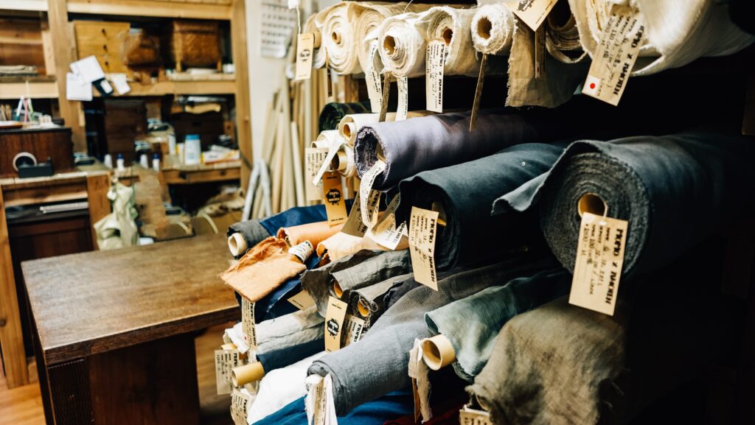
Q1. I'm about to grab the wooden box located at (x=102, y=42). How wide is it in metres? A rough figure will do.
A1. 0.3 metres

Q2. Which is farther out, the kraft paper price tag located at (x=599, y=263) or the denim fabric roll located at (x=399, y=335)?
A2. The denim fabric roll

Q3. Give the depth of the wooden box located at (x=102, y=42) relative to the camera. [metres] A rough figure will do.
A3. 3.8 metres

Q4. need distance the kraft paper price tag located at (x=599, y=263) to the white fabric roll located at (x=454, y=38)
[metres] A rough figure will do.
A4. 0.5 metres

